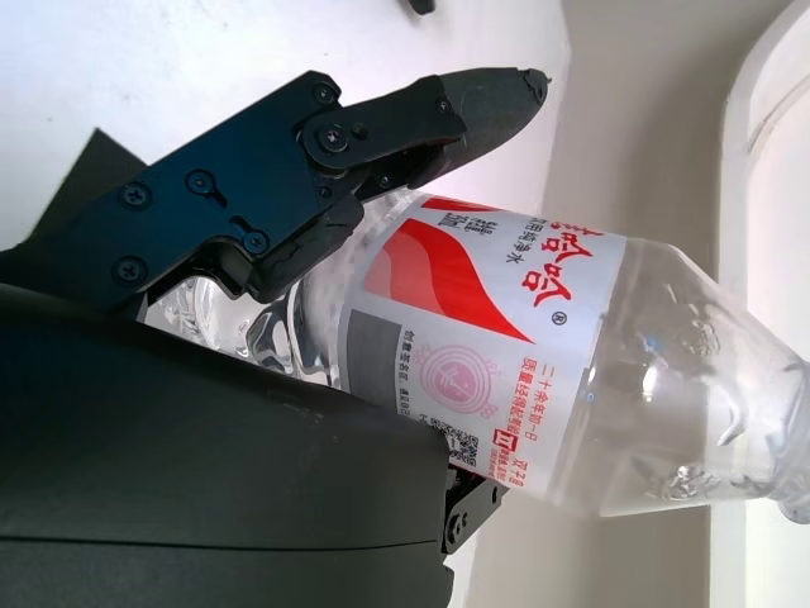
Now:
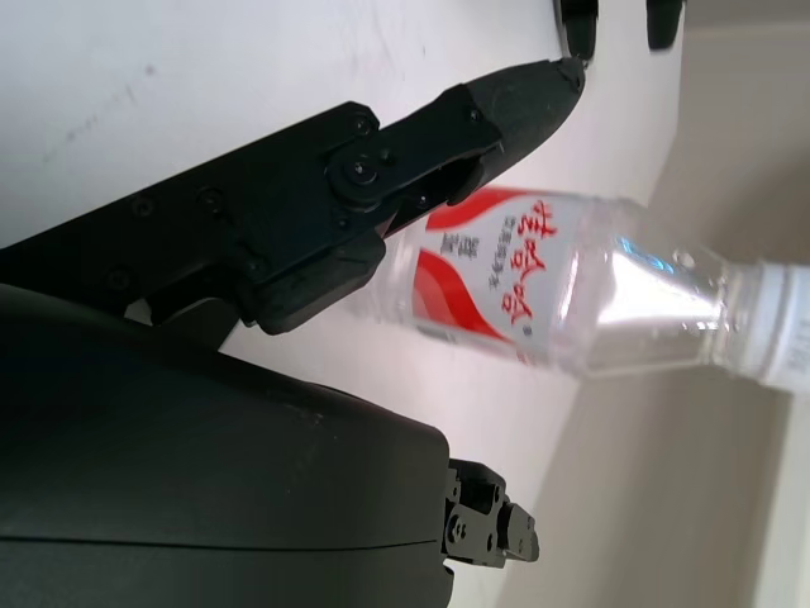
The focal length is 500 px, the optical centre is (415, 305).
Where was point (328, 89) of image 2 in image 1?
[141, 56]
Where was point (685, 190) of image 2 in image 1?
[592, 119]
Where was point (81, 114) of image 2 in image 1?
out of view
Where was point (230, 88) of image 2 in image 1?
[29, 62]
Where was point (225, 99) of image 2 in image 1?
[27, 73]
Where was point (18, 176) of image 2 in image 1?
out of view
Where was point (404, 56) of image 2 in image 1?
[219, 17]
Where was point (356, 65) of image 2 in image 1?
[166, 31]
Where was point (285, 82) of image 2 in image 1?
[90, 53]
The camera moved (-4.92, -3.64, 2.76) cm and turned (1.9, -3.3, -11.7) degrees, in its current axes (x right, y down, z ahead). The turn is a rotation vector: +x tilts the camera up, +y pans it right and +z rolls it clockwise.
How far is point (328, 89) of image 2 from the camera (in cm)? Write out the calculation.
Match in image 1: (141, 56)
Lens distortion: small
With the camera's turn undone = (141, 56) rotated by (-1.9, 3.3, 11.7) degrees = (233, 37)
Shift in x = 233 - 328 = -95 px
Pixels from centre = 233 - 415 = -182 px
Depth = (focal length * move right - pixels from centre * move ahead) / shift = (500 * (-4.92) - (-182) * 2.76) / (-95) = (-2460 - (-502.32)) / (-95) = -1957.68 / (-95) = 20.6 cm
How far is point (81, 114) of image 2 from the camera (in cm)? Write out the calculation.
Match in image 1: out of view, so can't triangulate
Estimated depth: about 13.1 cm
